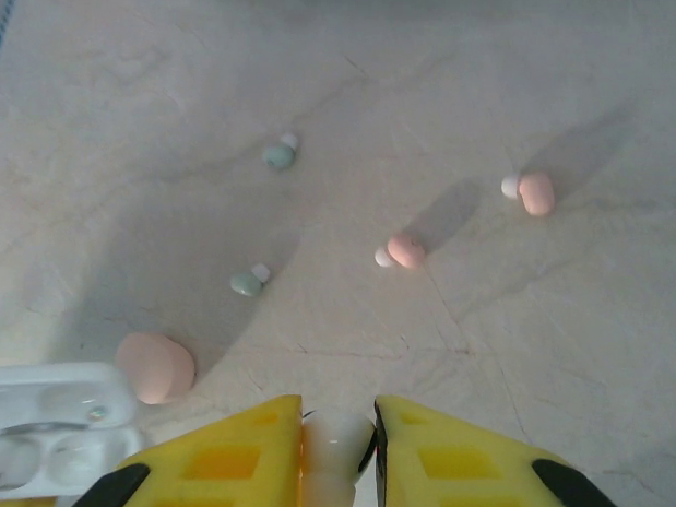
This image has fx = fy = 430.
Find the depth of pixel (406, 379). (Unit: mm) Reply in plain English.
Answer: Maybe 233 mm.
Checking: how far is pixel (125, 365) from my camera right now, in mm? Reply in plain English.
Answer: Approximately 292 mm.
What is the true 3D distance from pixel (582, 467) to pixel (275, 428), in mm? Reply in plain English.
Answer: 181 mm
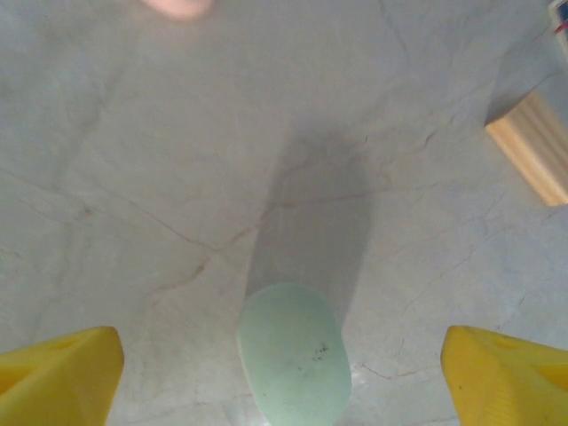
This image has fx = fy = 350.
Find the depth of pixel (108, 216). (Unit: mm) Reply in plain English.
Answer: Maybe 151 mm.
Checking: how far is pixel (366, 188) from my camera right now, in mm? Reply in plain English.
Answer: Approximately 178 mm.
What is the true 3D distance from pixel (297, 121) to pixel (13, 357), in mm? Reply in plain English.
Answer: 145 mm
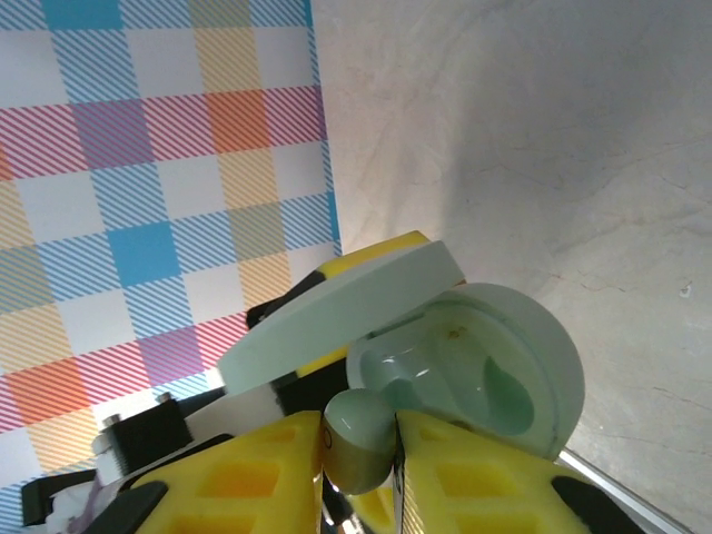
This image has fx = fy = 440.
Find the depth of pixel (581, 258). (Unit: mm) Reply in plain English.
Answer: Maybe 312 mm.
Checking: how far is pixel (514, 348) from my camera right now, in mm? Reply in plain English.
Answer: Approximately 76 mm.
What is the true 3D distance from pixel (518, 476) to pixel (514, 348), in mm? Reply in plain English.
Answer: 21 mm
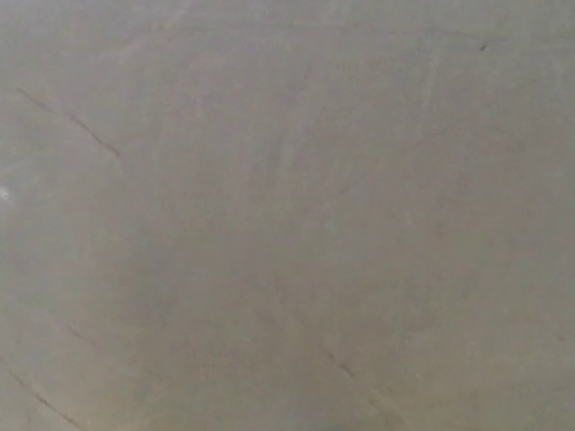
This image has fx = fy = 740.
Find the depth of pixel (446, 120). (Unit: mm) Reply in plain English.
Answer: Maybe 86 mm.
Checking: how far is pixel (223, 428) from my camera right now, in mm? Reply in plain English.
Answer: Approximately 96 mm.
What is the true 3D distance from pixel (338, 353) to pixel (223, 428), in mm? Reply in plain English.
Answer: 19 mm
